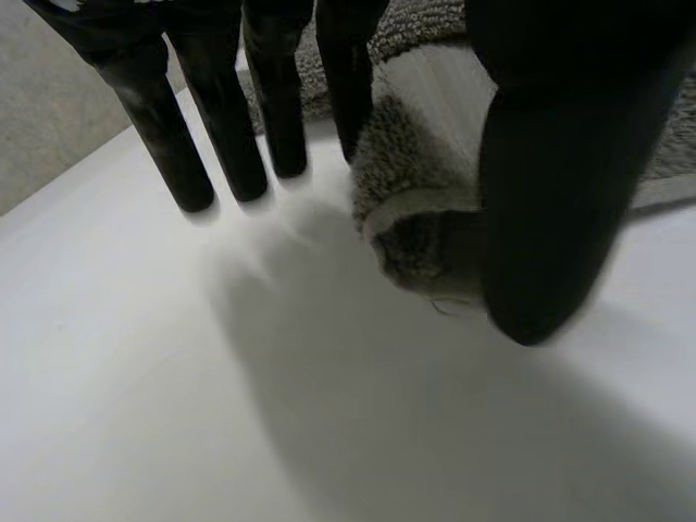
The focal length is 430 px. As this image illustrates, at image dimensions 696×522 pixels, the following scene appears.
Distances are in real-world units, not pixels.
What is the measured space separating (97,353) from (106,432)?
0.061 meters

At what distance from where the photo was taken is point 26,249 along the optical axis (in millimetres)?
370

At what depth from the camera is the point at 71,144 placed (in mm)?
573

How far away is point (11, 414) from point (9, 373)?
35 millimetres

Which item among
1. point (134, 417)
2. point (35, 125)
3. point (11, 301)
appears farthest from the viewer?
point (35, 125)

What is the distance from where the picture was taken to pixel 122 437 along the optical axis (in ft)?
0.679

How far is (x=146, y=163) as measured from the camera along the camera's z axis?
0.401 meters

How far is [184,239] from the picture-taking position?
0.298 meters

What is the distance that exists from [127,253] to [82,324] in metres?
0.059

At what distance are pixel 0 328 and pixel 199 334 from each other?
182 mm

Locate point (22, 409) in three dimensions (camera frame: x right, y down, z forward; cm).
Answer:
(-19.2, 8.5, 24.9)

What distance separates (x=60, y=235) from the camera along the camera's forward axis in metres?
0.365

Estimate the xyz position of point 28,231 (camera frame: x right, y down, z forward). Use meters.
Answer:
(-0.301, -0.032, 0.398)

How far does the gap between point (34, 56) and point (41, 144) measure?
0.106 meters

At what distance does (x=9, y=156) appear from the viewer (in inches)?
21.46

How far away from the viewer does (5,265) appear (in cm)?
36.1

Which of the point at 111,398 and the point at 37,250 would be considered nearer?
the point at 111,398

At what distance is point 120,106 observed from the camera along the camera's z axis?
1.918 ft

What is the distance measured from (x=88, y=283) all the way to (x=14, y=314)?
0.062m

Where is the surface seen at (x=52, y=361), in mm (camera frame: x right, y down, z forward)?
(-187, 61, 267)

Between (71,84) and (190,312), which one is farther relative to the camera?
(71,84)

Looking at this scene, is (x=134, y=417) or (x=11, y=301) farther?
(x=11, y=301)

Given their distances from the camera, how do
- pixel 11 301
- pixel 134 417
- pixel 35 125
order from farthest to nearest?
pixel 35 125 → pixel 11 301 → pixel 134 417
